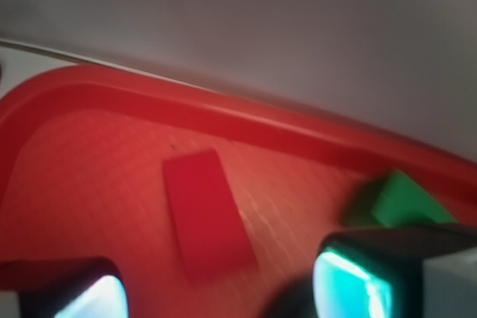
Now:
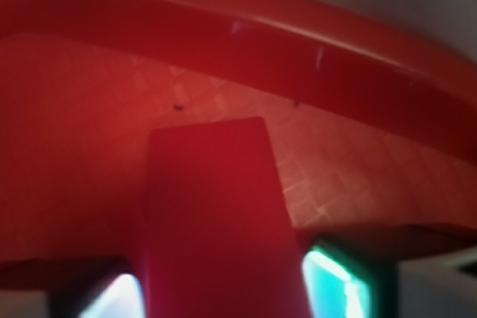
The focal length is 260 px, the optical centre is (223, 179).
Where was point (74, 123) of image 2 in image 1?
[122, 166]
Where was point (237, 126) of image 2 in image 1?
[204, 162]
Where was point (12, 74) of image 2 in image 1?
[81, 140]
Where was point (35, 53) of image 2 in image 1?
[94, 129]
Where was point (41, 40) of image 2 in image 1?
[97, 121]
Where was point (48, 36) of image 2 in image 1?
[100, 119]
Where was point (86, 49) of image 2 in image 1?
[123, 126]
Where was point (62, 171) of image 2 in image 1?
[117, 190]
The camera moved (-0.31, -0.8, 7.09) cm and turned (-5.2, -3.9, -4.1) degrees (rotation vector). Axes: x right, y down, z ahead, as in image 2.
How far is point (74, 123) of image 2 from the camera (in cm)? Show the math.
Same point in image 1: (122, 166)
Lens distortion: small
Without the rotation = (122, 166) rotated by (5.2, 3.9, 4.1) degrees = (143, 136)
Shift in x = 143 - 74 = 69 px
Pixels from centre = 143 - 223 = -80 px
Depth = (focal length · move right - pixels from centre · move ahead) / shift = (260 · (-0.31) - (-80) · 7.09) / 69 = (-80.6 - (-567.2)) / 69 = 486.6 / 69 = 7.1 cm
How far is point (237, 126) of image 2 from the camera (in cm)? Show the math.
Same point in image 1: (204, 162)
Lens distortion: small
Without the rotation = (204, 162) rotated by (5.2, 3.9, 4.1) degrees = (224, 137)
Shift in x = 224 - 237 = -13 px
Pixels from centre = 224 - 223 = 1 px
Depth = (focal length · move right - pixels from centre · move ahead) / shift = (260 · (-0.31) - 1 · 7.09) / (-13) = (-80.6 - 7.09) / (-13) = -87.69 / (-13) = 6.7 cm
